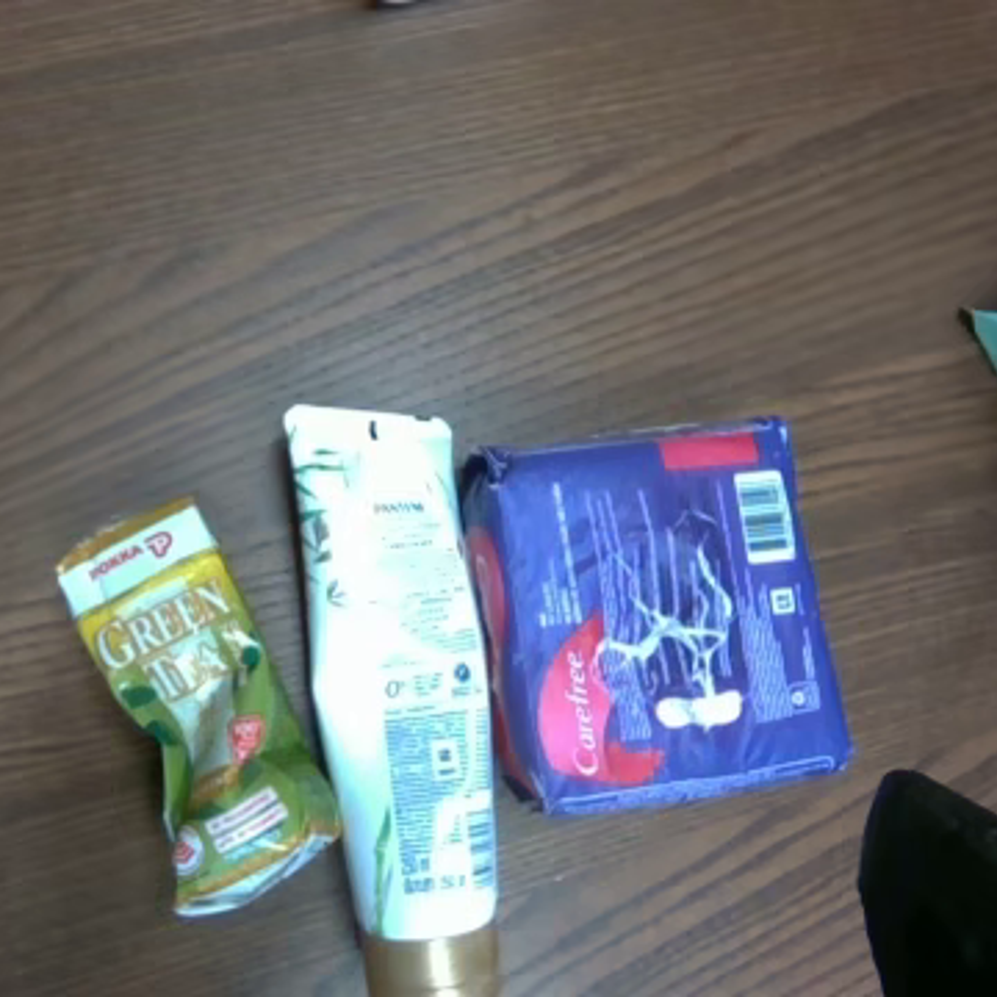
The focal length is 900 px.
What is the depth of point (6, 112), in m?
0.367
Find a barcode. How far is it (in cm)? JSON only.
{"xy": [768, 524], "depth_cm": 31.9}
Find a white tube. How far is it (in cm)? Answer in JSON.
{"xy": [397, 660], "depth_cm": 31.7}
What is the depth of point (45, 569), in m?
0.343
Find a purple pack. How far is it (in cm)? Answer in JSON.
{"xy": [668, 704], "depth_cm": 30.6}
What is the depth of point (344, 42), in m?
0.390
